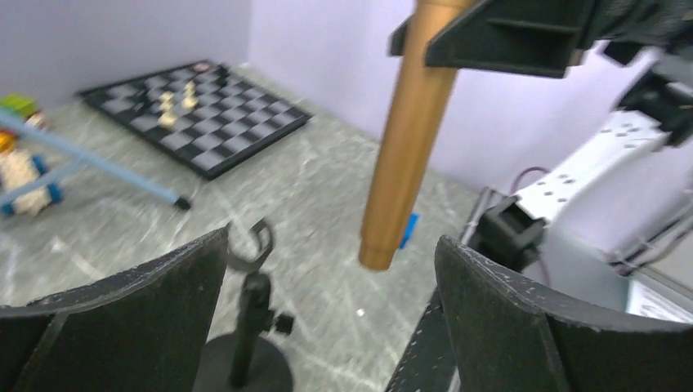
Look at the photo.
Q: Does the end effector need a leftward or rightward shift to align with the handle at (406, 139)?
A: right
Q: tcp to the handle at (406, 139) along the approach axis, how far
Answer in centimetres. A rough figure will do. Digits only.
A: 8
